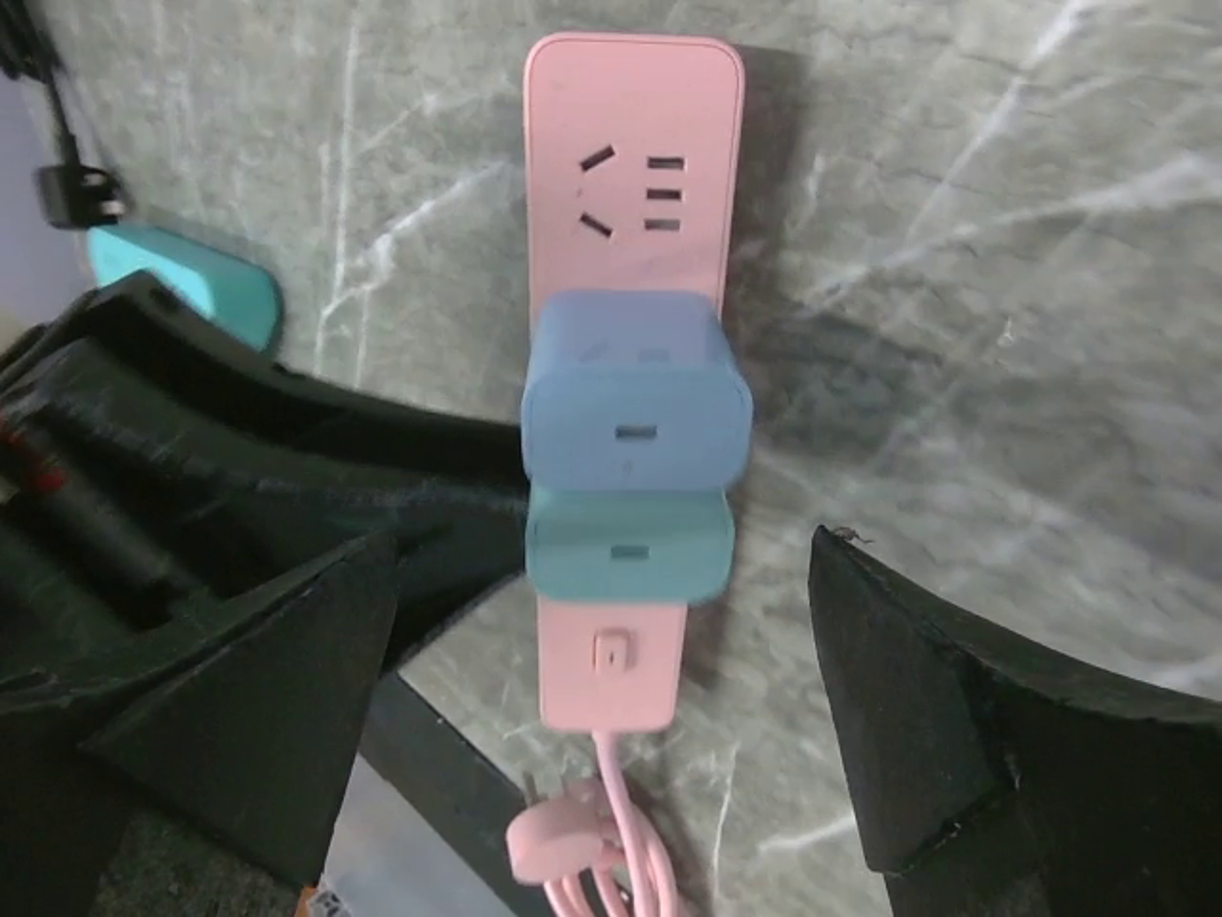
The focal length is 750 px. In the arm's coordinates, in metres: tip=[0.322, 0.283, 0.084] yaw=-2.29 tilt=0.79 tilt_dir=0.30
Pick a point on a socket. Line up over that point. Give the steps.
Socket: at (634, 115)
Going straight down, the gripper lands at: (614, 538)
Offset right in the image: about -0.021 m, ignoring height (the point only appears right of the landing spot because of the viewpoint)
Offset up in the image: about 0.076 m
Image right, in the arm's axes = (cos(yaw), sin(yaw)) = (cos(-2.29), sin(-2.29)) = (-0.659, -0.752)
Image up, in the arm's axes = (-sin(yaw), cos(yaw)) = (0.752, -0.659)
Move = offset right * image right + offset up * image up = -0.021 * (-0.659, -0.752) + 0.076 * (0.752, -0.659) = (0.071, -0.034) m
Goal = tip + move = (0.322, 0.283) + (0.071, -0.034) = (0.393, 0.249) m
Length of the move = sqrt(0.071^2 + (-0.034)^2) = 0.079 m
Lined up before moving (within 0.02 m)? 0.079 >= 0.02, so no
